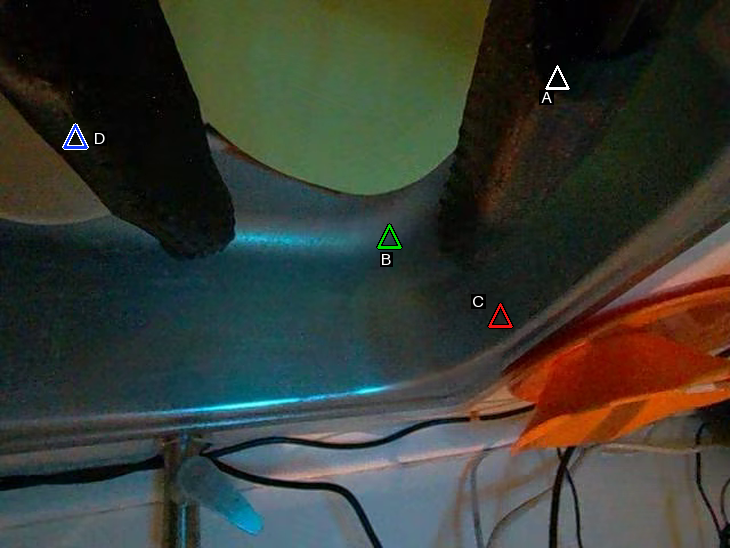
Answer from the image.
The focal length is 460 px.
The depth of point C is 0.342m.
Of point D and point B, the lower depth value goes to point D.
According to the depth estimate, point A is 0.053m from the camera.
